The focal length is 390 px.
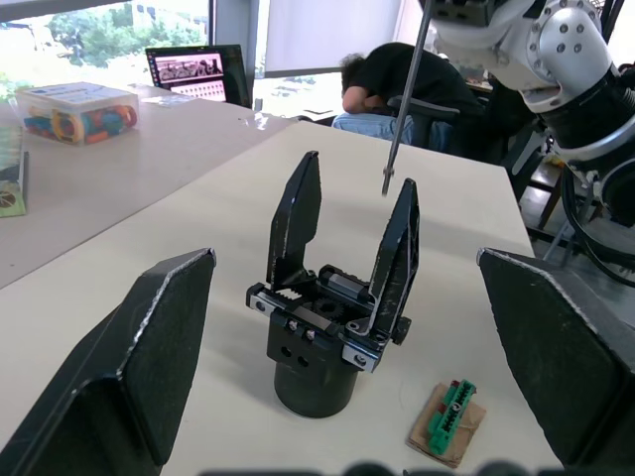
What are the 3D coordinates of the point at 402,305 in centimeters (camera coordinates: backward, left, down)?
(-18.1, -4.0, 3.3)

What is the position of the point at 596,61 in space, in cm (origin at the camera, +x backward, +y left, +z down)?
(-24.7, -17.9, -11.1)

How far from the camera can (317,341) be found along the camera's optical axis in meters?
0.18

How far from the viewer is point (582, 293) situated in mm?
70

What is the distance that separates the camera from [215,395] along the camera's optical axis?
0.21 metres

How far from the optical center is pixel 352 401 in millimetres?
224

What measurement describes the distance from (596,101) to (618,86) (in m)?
0.01

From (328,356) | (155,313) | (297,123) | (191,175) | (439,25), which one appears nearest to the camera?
(155,313)

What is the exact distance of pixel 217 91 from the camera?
1033 millimetres

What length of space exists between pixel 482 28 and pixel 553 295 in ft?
0.73

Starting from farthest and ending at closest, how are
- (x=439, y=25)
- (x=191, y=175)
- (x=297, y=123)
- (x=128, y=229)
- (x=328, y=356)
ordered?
(x=297, y=123) → (x=191, y=175) → (x=128, y=229) → (x=439, y=25) → (x=328, y=356)

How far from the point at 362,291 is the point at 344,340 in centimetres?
3.4

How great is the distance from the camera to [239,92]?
3.593ft

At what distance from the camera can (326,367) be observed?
0.614 ft

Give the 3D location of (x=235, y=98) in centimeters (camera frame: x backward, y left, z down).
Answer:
(-109.2, 22.4, -38.2)

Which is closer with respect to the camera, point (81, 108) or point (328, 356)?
point (328, 356)

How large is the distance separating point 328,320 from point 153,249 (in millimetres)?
191

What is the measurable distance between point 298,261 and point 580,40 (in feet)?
0.73

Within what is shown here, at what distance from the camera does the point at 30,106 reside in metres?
0.48

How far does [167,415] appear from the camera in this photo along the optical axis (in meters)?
0.07

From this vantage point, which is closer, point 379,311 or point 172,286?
point 172,286
